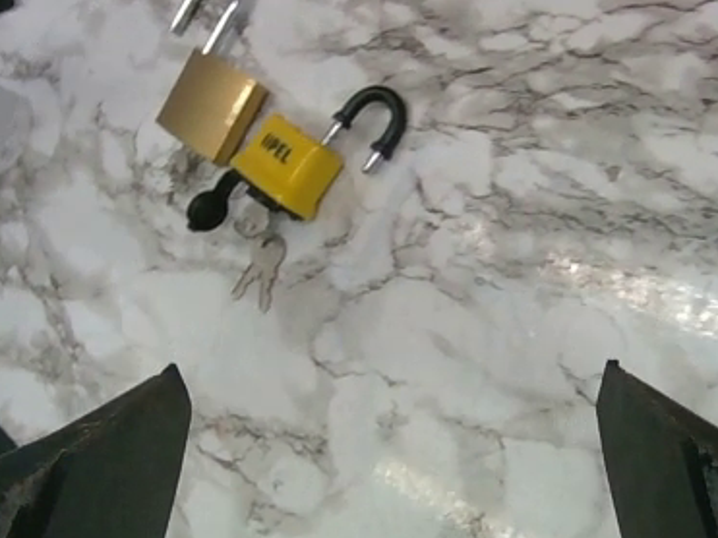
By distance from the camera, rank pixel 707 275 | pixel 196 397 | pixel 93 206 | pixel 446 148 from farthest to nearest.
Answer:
pixel 93 206
pixel 196 397
pixel 446 148
pixel 707 275

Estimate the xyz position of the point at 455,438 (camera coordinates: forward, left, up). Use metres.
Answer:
(0.310, -0.040, -0.070)

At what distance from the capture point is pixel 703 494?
0.091 meters

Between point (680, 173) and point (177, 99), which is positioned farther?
point (177, 99)

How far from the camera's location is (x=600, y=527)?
267 mm

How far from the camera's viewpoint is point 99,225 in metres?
0.497

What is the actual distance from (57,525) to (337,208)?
0.943 feet

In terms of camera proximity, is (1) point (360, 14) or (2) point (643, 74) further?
(1) point (360, 14)

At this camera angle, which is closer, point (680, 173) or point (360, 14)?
point (680, 173)

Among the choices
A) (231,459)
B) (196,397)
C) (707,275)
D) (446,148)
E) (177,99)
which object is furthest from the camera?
(177,99)

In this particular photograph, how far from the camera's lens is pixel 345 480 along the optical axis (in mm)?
339

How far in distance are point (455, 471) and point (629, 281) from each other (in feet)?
0.340

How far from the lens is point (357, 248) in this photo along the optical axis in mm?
365

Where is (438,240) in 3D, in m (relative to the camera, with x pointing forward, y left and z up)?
(0.338, -0.036, 0.012)

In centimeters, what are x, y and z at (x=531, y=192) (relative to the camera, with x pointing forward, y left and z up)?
(31.6, -7.2, 3.2)

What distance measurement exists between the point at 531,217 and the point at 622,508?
0.196 metres

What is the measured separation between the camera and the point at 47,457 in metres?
0.104

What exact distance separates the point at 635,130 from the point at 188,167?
0.258 m

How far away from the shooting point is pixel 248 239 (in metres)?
0.411

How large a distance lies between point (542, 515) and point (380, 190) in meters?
0.166

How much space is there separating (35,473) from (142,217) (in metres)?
0.387

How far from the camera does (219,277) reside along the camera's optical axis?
1.373 feet

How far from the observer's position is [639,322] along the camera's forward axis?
10.84 inches
